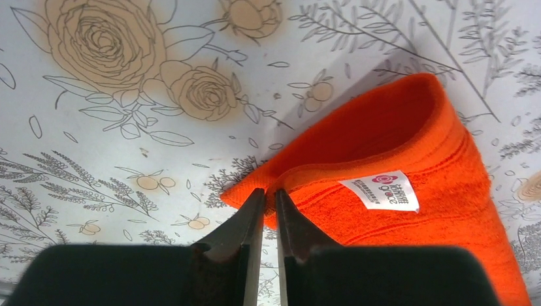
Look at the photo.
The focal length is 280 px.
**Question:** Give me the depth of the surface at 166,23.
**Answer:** 10.3 cm

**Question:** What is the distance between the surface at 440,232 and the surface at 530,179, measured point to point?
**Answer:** 7.0 cm

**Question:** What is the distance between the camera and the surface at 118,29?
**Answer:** 10.3 cm

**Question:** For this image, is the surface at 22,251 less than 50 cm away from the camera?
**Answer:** yes

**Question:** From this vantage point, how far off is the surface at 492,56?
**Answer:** 12.4 cm

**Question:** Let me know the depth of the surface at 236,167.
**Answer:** 15.5 cm

